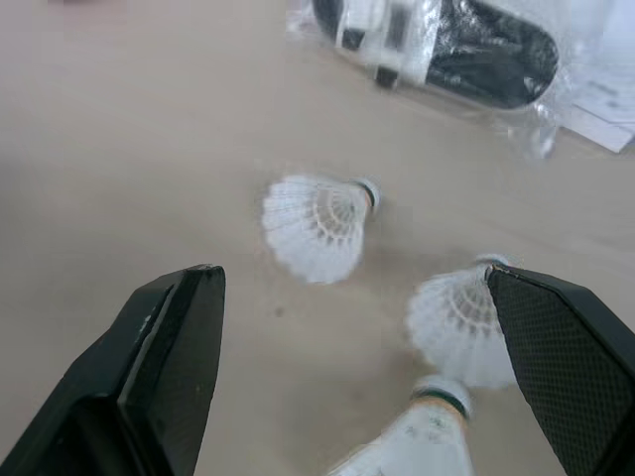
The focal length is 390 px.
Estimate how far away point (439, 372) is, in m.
0.18
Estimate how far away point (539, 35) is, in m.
0.31
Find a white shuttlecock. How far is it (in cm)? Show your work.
Position in the image: (314, 217)
Opposite edges: (263, 225), (363, 232)
Size in the image = √((363 - 263)² + (232 - 225)²) = 100 px
Real size ≈ 6.0 cm
Depth = focal length × real size / size in the image = 390 × 6.0 / 100 = 23.4 cm
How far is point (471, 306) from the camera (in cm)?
20.0
